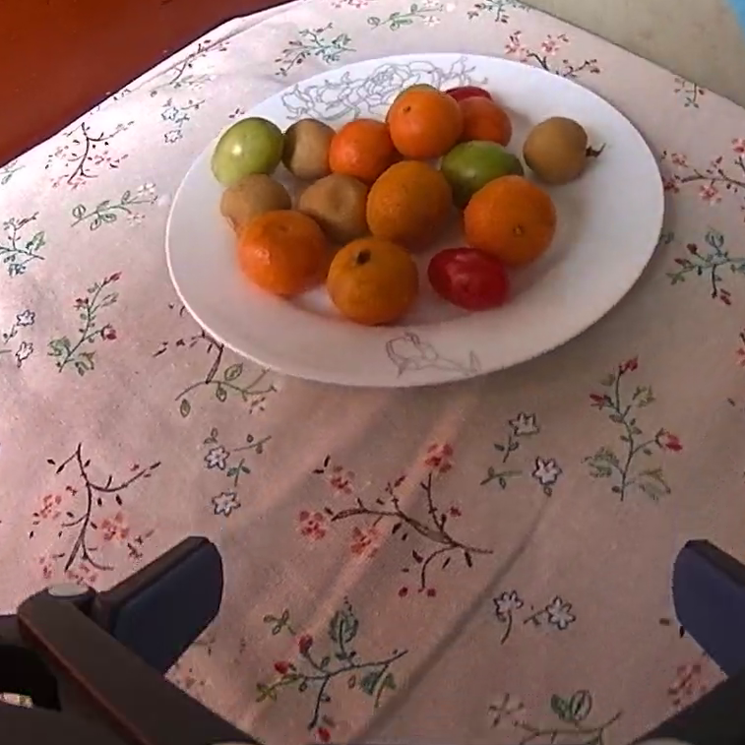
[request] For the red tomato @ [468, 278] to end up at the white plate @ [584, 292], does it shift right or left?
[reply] right
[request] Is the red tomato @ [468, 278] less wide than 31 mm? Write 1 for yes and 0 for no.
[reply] 1
